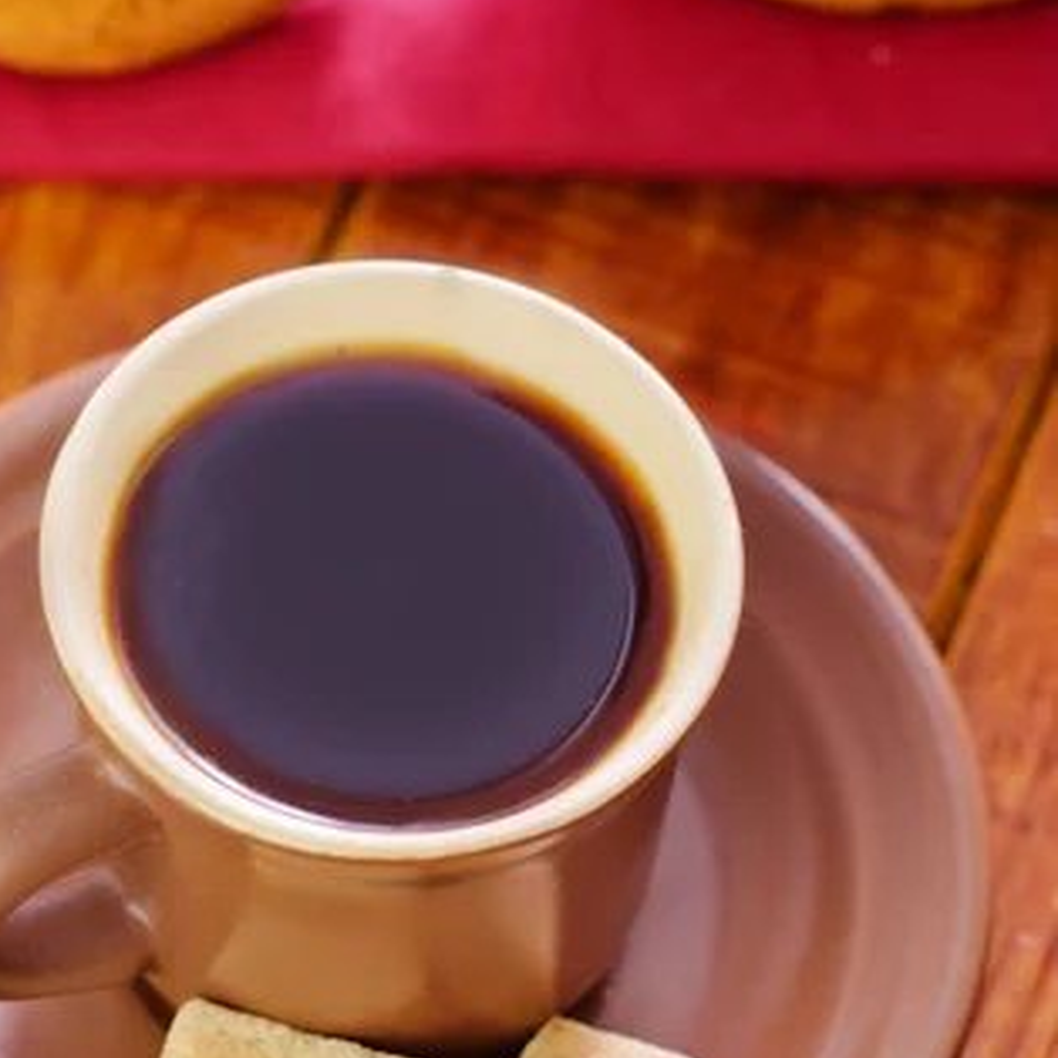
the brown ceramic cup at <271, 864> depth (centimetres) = 36.7
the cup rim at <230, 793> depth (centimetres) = 37.1
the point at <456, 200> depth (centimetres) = 50.4
